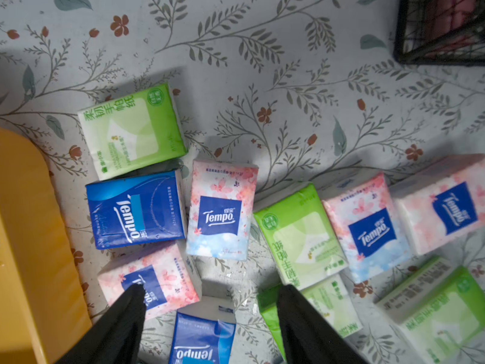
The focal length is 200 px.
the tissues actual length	7.4 cm
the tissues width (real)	5.1 cm
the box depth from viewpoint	14.6 cm
